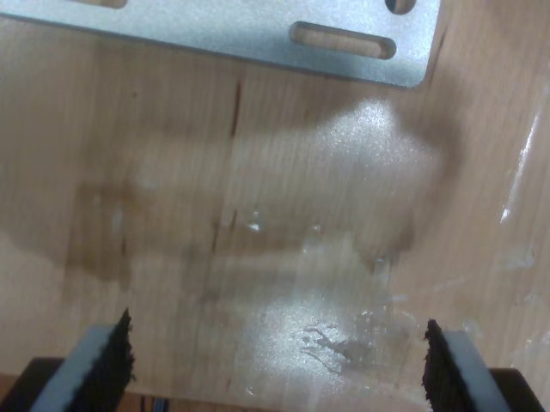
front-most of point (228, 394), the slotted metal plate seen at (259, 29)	The slotted metal plate seen at (259, 29)
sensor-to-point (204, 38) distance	15.2cm
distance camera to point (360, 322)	17.9cm
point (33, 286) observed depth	16.8cm
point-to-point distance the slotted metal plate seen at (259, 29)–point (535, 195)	10.5cm
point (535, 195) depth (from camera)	17.4cm
